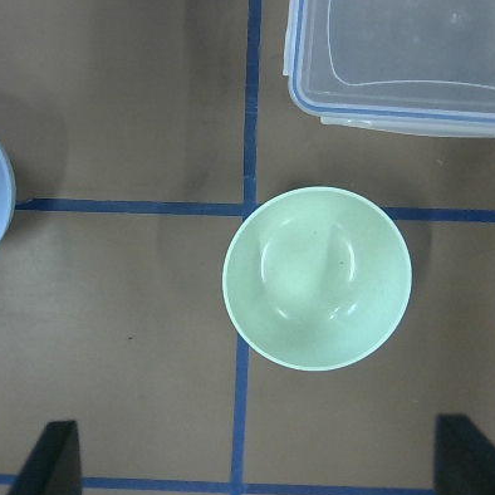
From the fingertips, the distance to the green bowl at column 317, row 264 comes to 31.0 centimetres.
